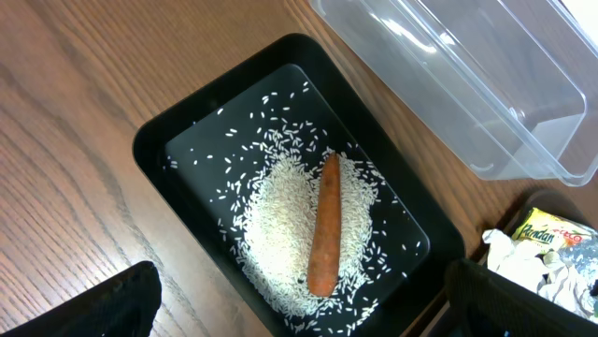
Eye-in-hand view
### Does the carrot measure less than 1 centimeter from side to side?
No

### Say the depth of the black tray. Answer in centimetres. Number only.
30.3

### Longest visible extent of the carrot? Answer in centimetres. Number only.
12.8

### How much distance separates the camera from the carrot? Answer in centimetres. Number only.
26.2

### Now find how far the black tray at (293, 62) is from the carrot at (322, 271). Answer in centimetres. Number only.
20.1

